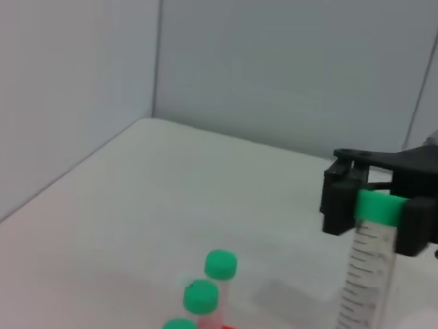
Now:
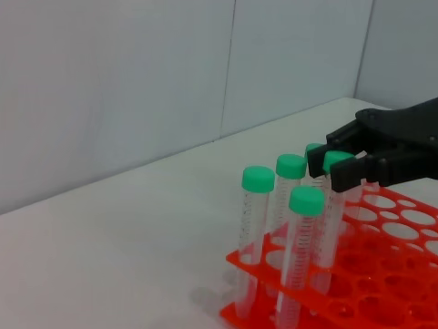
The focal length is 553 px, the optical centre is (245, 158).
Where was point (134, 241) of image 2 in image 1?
out of view
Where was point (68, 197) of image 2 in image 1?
out of view
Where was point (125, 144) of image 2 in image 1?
out of view
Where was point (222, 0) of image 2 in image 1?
out of view
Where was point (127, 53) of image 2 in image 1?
out of view
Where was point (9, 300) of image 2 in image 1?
out of view
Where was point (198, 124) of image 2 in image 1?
out of view
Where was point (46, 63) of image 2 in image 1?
out of view
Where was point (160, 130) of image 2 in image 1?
out of view
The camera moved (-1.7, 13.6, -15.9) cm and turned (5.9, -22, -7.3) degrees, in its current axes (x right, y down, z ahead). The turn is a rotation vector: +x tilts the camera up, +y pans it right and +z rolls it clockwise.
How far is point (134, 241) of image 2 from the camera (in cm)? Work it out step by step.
In image 1: out of view, so can't triangulate
Estimated depth ≈ 46.9 cm
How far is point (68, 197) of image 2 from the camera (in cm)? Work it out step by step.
In image 1: out of view, so can't triangulate
Estimated depth ≈ 52.4 cm
